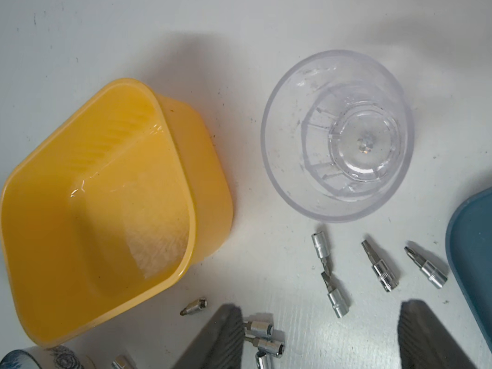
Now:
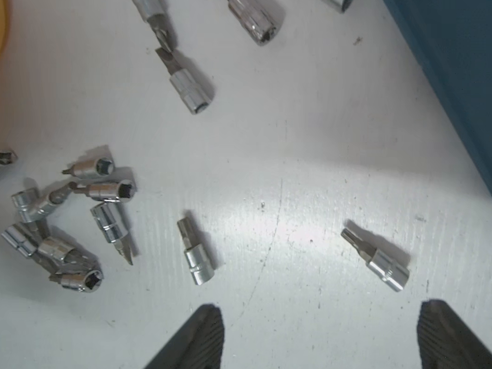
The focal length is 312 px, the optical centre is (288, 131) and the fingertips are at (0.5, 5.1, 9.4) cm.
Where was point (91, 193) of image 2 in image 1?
[259, 345]
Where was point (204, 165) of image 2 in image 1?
[336, 346]
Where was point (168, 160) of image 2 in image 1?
[311, 336]
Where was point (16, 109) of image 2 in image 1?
[218, 275]
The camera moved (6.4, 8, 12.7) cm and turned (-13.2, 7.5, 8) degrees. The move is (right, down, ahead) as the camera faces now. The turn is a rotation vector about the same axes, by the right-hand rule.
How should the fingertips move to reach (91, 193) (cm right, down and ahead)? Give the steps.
In image 1: (259, 345)
Lens distortion: small
Without the rotation = (259, 345) rotated by (13.2, -7.5, -8) degrees = (245, 259)
Disparity in x = 245 − 91 = 154 px
Pixels from centre = 245 − 288 = -43 px
Depth = (focal length × move right − pixels from centre × move ahead) ÷ disparity = (312 × 6.4 − (-43) × 12.7) ÷ 154 = (1996.8 − (-546.1)) ÷ 154 = 2542.9 ÷ 154 = 16.5 cm
Right of the camera ≈ -10.5 cm
Down from the camera ≈ 3.1 cm
Offset = (right, down, depth) − fingertips = (-10.5, 3.1, 16.5) − (0.5, 5.1, 9.4) = (-11.0, -2.0, 7.1) cm
Between the fingers? no
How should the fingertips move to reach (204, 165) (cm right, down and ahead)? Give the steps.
In image 1: (336, 346)
Lens distortion: small
Without the rotation = (336, 346) rotated by (13.2, -7.5, -8) degrees = (313, 246)
Disparity in x = 313 − 204 = 109 px
Pixels from centre = 313 − 288 = 25 px
Depth = (focal length × move right − pixels from centre × move ahead) ÷ disparity = (312 × 6.4 − 25 × 12.7) ÷ 109 = (1996.8 − 317.5) ÷ 109 = 1679.3 ÷ 109 = 15.4 cm
Right of the camera = (x − centre x) × depth ÷ focal length = (204 − 288) × 15.4 ÷ 312 = -4.1 cm
Down from the camera = (y − centre y) × depth ÷ focal length = (165 − 131) × 15.4 ÷ 312 = 1.7 cm
Offset = (right, down, depth) − fingertips = (-4.1, 1.7, 15.4) − (0.5, 5.1, 9.4) = (-4.6, -3.4, 6.0) cm
Between the fingers? no
